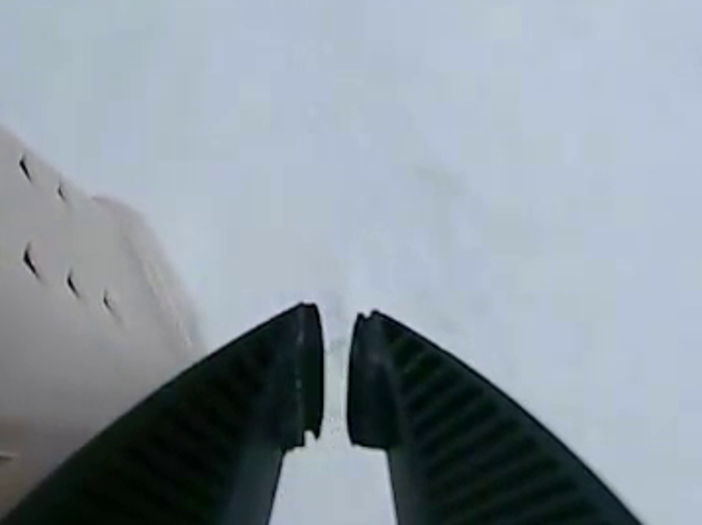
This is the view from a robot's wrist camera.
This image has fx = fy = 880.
In the real scene, point [322, 20] and point [546, 418] are separated by 12.3 cm, point to point.
Along the camera's viewing axis, point [379, 73] is 23.7 cm out.
Checking point [120, 63] against point [546, 418], the one with less depth is point [546, 418].
